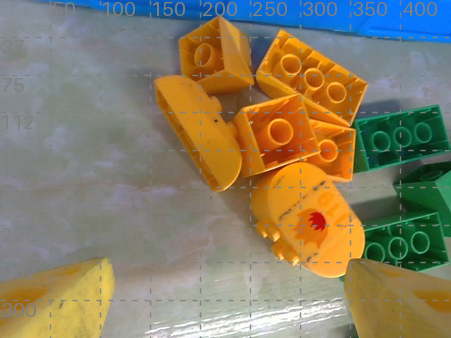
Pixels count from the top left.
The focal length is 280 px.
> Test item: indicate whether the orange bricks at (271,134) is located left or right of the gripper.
right
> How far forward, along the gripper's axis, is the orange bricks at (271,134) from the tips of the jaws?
6.4 cm
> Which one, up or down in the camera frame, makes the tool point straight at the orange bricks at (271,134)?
up
